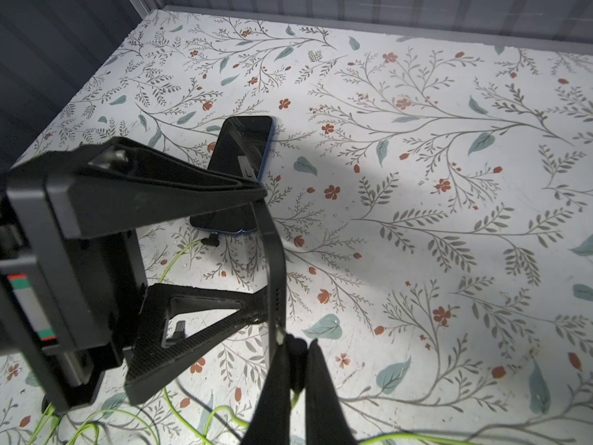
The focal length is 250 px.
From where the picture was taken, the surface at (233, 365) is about 22.0 centimeters away.
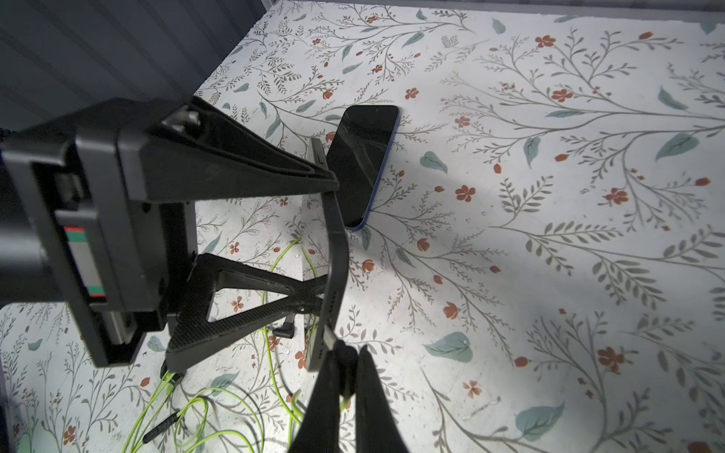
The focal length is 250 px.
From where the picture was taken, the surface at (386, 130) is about 28.0 centimeters away.
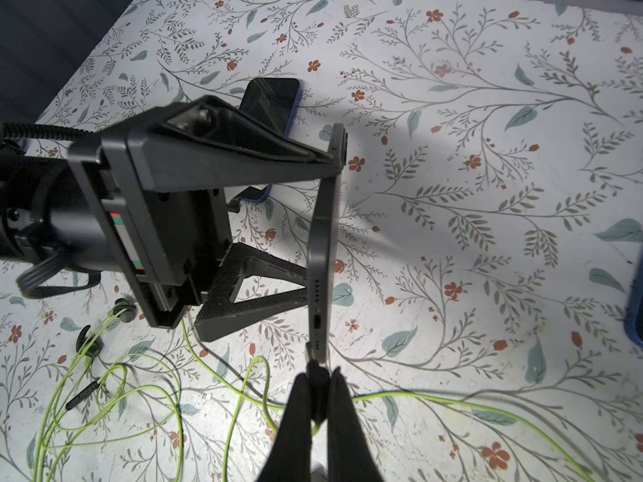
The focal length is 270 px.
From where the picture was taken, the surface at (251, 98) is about 31.7 centimeters away.
